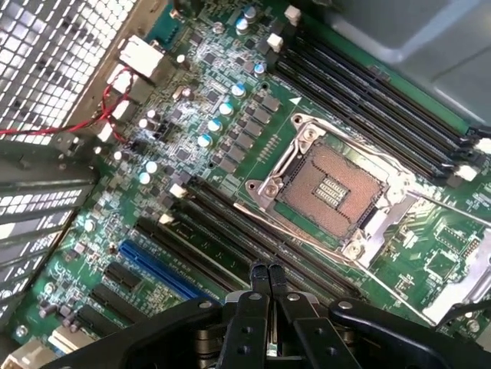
Can you work out the 3D position of the bare CPU socket relative to the camera? Please use x right, y up, z backward and give the numbers in inches.
(2.3, 0.0, -8.2)

